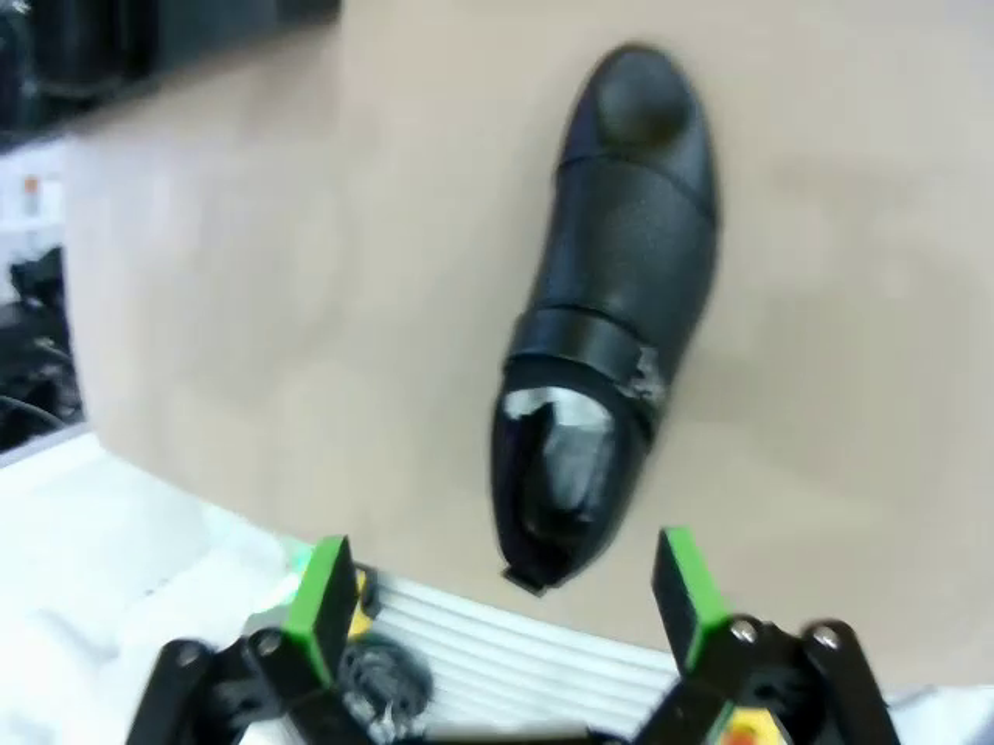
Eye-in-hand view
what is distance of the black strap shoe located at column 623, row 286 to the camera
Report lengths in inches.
9.3 inches

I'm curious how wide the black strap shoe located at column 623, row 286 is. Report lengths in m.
0.078 meters

